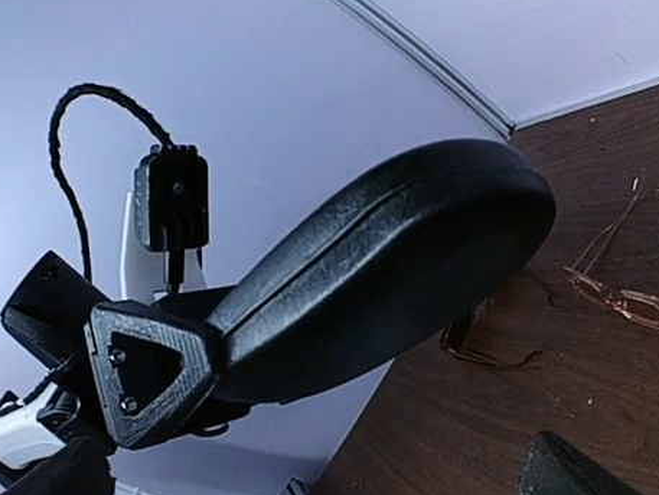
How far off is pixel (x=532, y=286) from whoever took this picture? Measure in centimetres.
About 55.5 centimetres
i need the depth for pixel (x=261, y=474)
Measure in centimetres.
About 70.7 centimetres
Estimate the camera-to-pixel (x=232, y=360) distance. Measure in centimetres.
About 15.1 centimetres
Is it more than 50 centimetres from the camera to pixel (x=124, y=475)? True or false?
True
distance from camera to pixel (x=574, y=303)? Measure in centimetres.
About 47.8 centimetres
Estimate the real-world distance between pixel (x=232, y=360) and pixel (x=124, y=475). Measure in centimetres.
About 64.0 centimetres
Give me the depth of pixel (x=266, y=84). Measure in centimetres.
About 73.3 centimetres
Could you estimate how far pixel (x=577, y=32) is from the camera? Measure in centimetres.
About 56.9 centimetres
